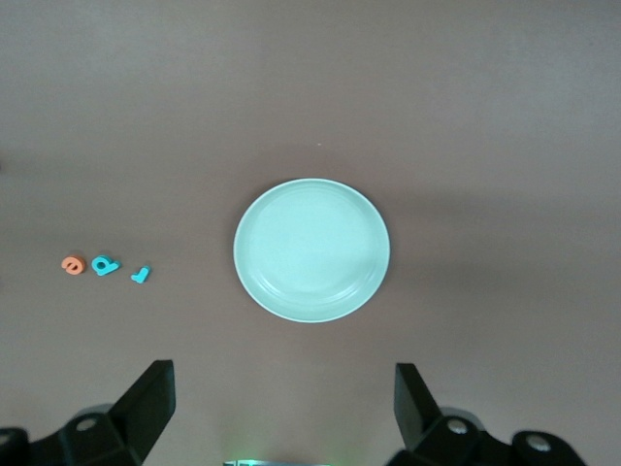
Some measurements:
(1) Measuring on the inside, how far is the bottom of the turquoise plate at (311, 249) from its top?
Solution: ~0.020 m
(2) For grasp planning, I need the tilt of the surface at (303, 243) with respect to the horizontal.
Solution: ~0 deg
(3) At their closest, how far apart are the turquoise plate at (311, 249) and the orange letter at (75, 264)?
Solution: ~0.207 m
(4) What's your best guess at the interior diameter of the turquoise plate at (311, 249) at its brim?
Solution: ~0.187 m
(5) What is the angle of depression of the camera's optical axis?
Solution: ~71 deg
